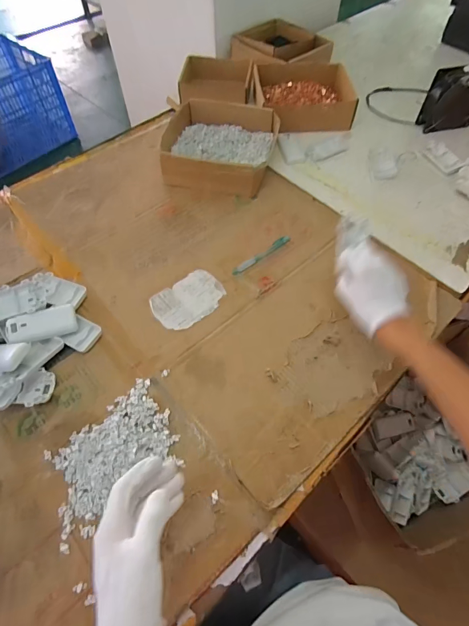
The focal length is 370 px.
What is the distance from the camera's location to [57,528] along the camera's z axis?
0.423 m

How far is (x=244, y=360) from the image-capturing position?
20.73 inches

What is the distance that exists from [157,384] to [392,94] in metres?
0.870

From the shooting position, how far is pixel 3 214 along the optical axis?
68.7 centimetres

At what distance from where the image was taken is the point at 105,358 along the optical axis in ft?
1.732

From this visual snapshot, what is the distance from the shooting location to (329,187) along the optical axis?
0.715 metres

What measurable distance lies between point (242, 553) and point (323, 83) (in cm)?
93.8

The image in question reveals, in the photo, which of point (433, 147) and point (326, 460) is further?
point (433, 147)

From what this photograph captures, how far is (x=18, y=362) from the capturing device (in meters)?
0.497

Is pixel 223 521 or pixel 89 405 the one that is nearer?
pixel 223 521

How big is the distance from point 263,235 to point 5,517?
54.5 centimetres

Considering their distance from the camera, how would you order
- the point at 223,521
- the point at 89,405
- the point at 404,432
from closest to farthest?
the point at 223,521 → the point at 89,405 → the point at 404,432

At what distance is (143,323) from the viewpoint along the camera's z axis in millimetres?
564

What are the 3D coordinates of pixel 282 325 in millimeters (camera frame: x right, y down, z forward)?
(74, 20, 557)

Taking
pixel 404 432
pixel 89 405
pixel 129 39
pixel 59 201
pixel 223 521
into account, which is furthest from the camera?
pixel 129 39

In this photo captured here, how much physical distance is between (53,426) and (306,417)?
335mm

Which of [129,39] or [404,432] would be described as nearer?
[404,432]

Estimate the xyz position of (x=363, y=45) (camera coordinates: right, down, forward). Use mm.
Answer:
(389, -809, 1106)

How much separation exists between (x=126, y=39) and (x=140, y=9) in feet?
0.310

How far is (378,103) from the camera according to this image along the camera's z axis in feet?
2.803

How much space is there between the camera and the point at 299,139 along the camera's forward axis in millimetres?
778

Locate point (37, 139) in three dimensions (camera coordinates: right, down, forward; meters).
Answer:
(-0.935, -0.824, 1.733)

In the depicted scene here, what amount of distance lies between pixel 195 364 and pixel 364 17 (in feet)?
3.814
